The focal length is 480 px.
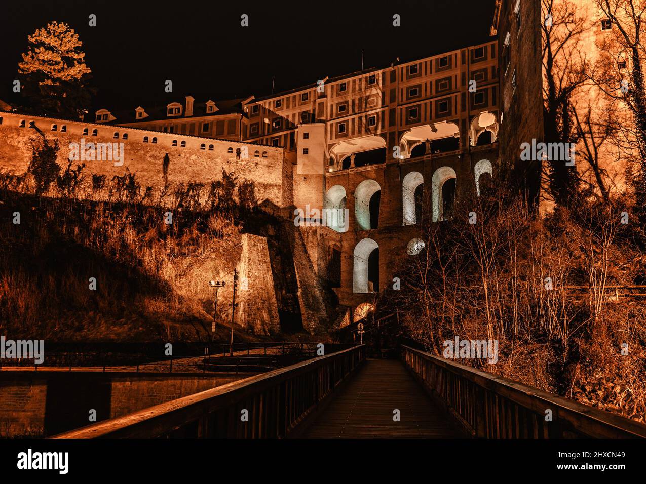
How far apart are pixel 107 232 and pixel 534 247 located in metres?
28.3

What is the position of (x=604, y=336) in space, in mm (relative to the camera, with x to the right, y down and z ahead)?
(9627, 3235, 16552)

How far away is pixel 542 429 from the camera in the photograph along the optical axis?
3.26m

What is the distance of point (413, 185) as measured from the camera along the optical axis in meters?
43.9

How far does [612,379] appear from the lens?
1601 cm

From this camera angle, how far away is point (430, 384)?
947cm

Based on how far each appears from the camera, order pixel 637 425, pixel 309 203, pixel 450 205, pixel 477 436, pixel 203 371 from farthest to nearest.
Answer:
pixel 309 203
pixel 450 205
pixel 203 371
pixel 477 436
pixel 637 425

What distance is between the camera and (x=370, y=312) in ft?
116

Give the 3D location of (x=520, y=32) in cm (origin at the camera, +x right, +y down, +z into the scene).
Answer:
(1236, -1314, 3022)

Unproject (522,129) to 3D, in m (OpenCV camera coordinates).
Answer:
(12.07, -6.79, 29.22)

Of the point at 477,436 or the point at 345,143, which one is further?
the point at 345,143

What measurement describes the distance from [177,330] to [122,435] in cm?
2657

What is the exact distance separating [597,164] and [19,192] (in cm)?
3887

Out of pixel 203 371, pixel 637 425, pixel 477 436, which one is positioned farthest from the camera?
pixel 203 371

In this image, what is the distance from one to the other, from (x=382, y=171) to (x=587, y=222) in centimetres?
2266

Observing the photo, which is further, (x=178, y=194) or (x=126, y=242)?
(x=178, y=194)

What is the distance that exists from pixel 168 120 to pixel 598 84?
40243 millimetres

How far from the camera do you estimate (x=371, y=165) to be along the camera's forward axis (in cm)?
4355

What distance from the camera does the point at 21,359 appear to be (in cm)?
2206

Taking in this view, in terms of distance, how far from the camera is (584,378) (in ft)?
53.4

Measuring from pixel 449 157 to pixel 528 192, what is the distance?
1451cm

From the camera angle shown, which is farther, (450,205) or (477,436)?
(450,205)

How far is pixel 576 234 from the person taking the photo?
64.3ft
